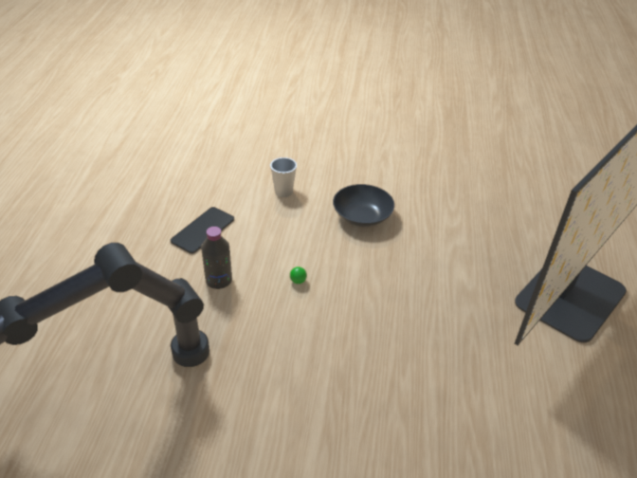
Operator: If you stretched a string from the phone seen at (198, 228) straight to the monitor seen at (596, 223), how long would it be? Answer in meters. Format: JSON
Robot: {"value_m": 0.87}
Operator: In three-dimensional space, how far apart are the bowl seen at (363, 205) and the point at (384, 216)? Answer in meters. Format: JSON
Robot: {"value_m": 0.07}
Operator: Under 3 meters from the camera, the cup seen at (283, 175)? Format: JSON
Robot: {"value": true}
